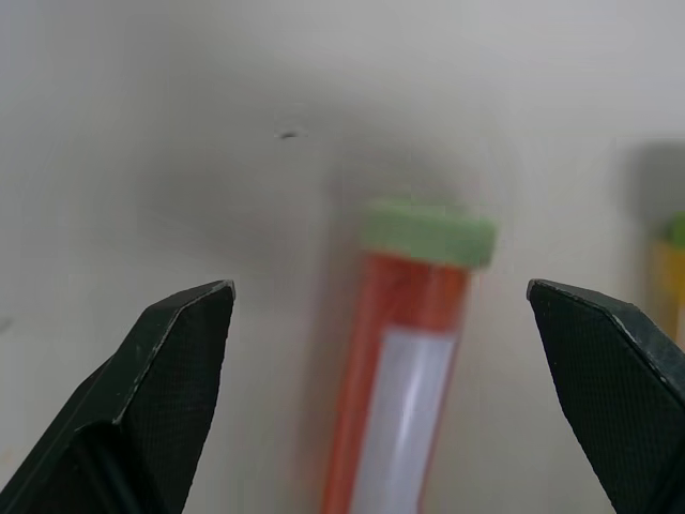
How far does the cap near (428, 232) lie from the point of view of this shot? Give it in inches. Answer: 4.1 inches
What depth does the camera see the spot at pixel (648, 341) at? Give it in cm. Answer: 6.6 centimeters
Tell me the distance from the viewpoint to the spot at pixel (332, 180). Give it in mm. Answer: 120 millimeters
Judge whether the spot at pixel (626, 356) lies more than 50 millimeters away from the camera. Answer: yes
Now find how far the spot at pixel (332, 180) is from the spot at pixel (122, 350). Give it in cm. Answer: 7.3 centimeters
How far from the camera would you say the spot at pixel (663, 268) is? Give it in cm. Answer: 12.3 centimeters
